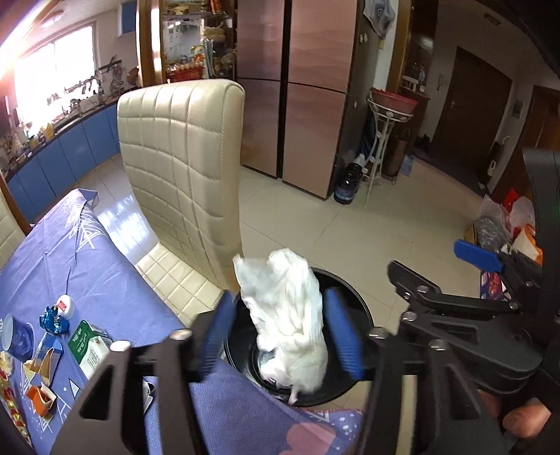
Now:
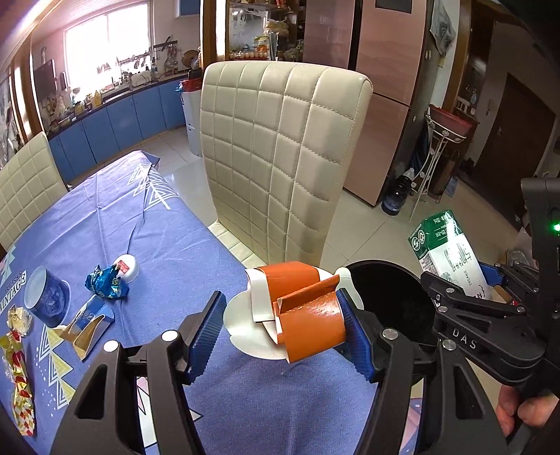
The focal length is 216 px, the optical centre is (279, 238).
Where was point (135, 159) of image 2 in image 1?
[72, 199]
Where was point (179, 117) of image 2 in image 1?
hidden
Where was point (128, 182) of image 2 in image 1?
[66, 224]
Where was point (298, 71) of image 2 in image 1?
[177, 93]
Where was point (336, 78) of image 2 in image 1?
[201, 95]
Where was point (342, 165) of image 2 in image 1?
[222, 180]
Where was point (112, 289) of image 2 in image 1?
[55, 326]
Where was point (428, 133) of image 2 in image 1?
[374, 116]
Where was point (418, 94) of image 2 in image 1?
[356, 80]
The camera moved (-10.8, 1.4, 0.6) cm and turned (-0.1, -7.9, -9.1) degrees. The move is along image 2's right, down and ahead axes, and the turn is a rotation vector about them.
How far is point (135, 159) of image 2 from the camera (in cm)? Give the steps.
Match in image 1: (72, 199)
Lens distortion: too large to triangulate
Depth ≈ 42.7 cm
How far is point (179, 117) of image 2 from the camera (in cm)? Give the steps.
Match in image 1: hidden, so can't triangulate
Depth ≈ 247.3 cm
